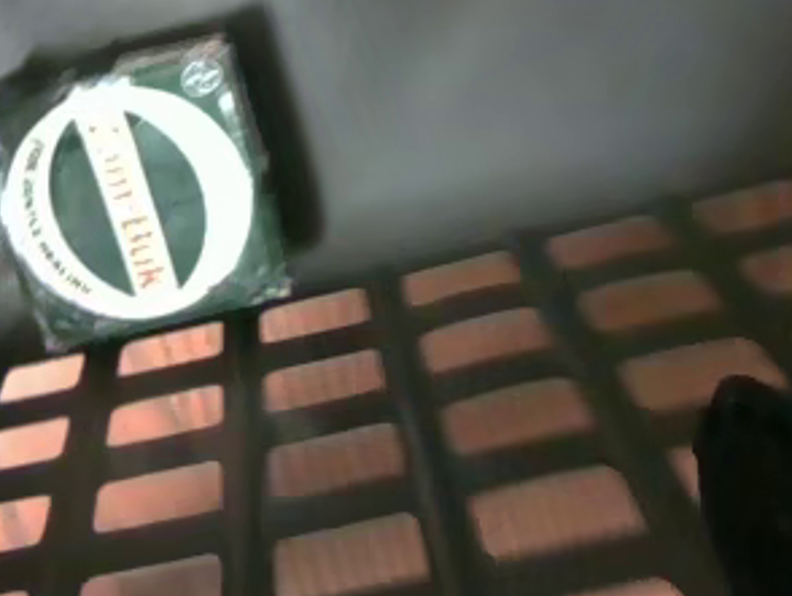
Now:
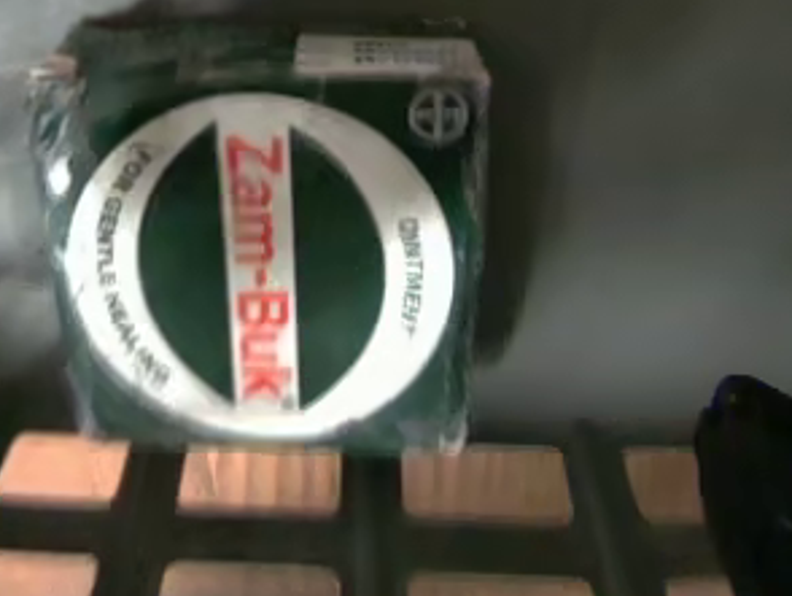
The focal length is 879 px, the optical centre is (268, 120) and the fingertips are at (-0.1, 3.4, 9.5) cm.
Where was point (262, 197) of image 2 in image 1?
[116, 155]
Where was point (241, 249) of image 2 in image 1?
[113, 192]
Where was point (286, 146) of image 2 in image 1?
[123, 121]
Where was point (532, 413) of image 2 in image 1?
[346, 269]
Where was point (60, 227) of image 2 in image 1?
out of view
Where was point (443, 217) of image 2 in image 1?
[227, 138]
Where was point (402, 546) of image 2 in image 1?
[261, 357]
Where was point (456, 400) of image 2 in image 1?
[274, 258]
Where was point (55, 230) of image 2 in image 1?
out of view
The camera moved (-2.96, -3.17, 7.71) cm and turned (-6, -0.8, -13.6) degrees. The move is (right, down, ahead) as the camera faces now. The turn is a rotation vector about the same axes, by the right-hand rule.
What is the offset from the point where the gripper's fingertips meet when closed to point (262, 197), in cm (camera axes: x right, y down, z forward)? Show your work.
Match in image 1: (116, 155)
Lens distortion: small
Without the rotation = (116, 155) rotated by (6, 0.8, 13.6) degrees = (135, 28)
Parallax in y = 28 - 197 = -169 px
Pixels from centre = 28 - 120 = -92 px
Depth = (focal length * move down - pixels from centre * move ahead) / parallax = (879 * (-3.17) - (-92) * 7.71) / (-169) = (-2786.43 - (-709.32)) / (-169) = -2077.11 / (-169) = 12.3 cm
Right of the camera = (x - centre x) * depth / focal length = (262 - 268) * 12.3 / 879 = -0.1 cm
Down from the camera = (y - centre y) * depth / focal length = (197 - 120) * 12.3 / 879 = 1.1 cm
Offset = (right, down, depth) - fingertips = (-0.1, 1.1, 12.3) - (-0.1, 3.4, 9.5) = (0.0, -2.3, 2.8) cm
Would the fingertips close on that exact spot? no
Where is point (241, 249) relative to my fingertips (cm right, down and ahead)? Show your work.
Match in image 1: (113, 192)
Lens distortion: small
Without the rotation = (113, 192) rotated by (6, 0.8, 13.6) degrees = (124, 64)
Parallax in y = 64 - 249 = -185 px
Pixels from centre = 64 - 120 = -56 px
Depth = (focal length * move down - pixels from centre * move ahead) / parallax = (879 * (-3.17) - (-56) * 7.71) / (-185) = (-2786.43 - (-431.76)) / (-185) = -2354.67 / (-185) = 12.7 cm
Right of the camera = (x - centre x) * depth / focal length = (241 - 268) * 12.7 / 879 = -0.4 cm
Down from the camera = (y - centre y) * depth / focal length = (249 - 120) * 12.7 / 879 = 1.9 cm
Offset = (right, down, depth) - fingertips = (-0.4, 1.9, 12.7) - (-0.1, 3.4, 9.5) = (-0.3, -1.5, 3.2) cm
Would the fingertips close on that exact spot? no
